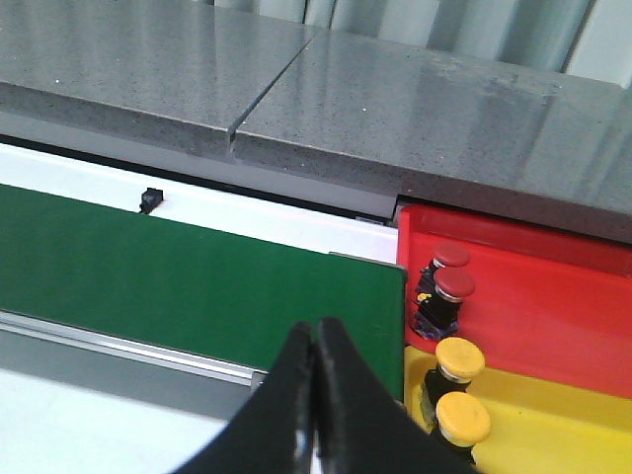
In top-left-origin pixel coordinates, would checking whether the y of the red button at <455, 281> is below the y of the yellow button at <459, 355> numerically return true?
Yes.
Could the gripper sweep through the whole right half of the photo and hit the part of the red tray at <547, 313>?
Yes.
Drag the red button at <455, 281> horizontally toward the nearest side edge of the frame. Which of its sides is at the back, right or left?
Left.
